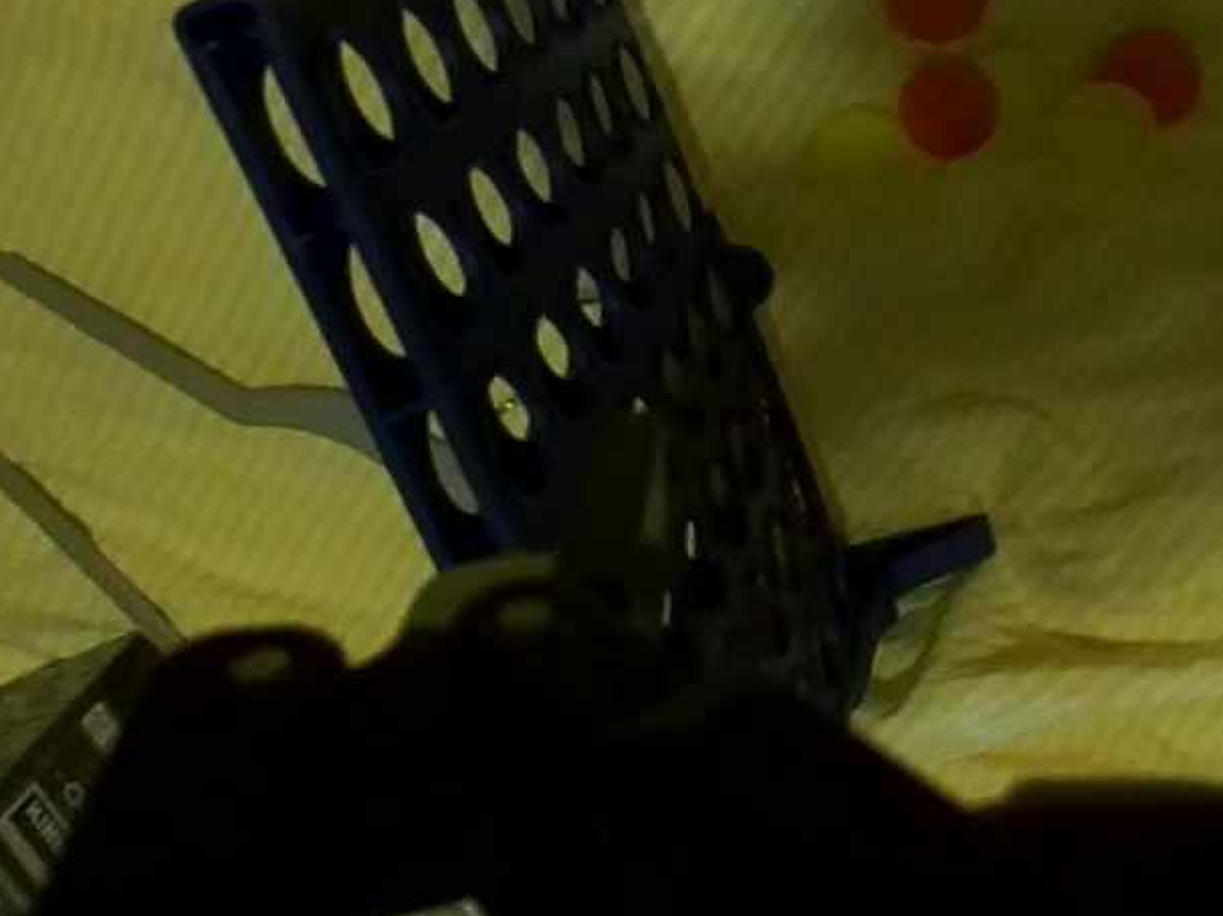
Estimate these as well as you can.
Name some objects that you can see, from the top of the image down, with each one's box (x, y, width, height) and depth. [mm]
1. red game disc: [1092, 26, 111, 101]; 463 mm
2. red game disc: [898, 56, 101, 105]; 476 mm
3. yellow game disc: [1053, 83, 105, 101]; 473 mm
4. yellow game disc: [801, 107, 133, 101]; 484 mm

